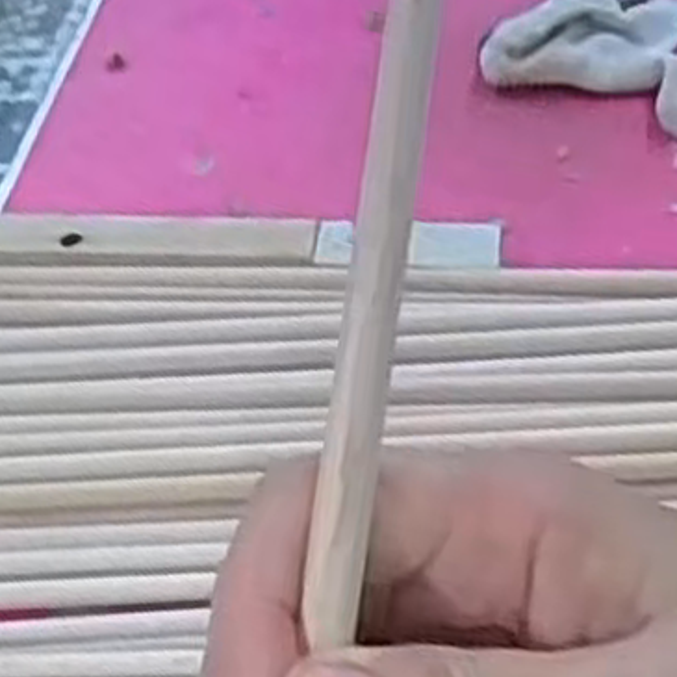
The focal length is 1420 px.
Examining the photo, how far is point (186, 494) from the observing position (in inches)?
20.68

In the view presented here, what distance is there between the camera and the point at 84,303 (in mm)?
604

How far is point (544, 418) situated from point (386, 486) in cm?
27.9

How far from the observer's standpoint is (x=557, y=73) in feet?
2.304

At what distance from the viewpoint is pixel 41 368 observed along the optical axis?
0.574 metres

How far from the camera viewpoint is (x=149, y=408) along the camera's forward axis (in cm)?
54.9

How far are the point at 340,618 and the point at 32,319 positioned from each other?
0.383 m

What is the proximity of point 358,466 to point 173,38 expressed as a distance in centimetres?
58.6

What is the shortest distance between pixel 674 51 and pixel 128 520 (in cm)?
35.5

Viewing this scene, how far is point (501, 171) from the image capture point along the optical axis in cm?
66.9

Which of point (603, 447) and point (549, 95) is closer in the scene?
point (603, 447)

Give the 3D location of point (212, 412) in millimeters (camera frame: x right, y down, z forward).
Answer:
(-48, 28, 544)

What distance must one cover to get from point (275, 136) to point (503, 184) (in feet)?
0.408

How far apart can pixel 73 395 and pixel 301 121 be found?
8.91 inches

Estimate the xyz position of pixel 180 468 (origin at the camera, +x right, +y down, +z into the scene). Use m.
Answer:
(-0.059, 0.048, 0.531)

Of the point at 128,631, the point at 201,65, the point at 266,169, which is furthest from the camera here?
the point at 201,65

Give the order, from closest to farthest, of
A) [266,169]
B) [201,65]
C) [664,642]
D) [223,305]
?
[664,642], [223,305], [266,169], [201,65]

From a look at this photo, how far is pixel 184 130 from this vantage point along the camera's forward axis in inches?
28.68

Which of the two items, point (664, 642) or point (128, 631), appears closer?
point (664, 642)

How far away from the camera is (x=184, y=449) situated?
1.757ft

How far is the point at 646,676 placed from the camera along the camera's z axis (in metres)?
0.237

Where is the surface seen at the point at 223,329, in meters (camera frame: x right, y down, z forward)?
(-0.047, -0.004, 0.575)

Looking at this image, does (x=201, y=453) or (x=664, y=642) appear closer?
(x=664, y=642)
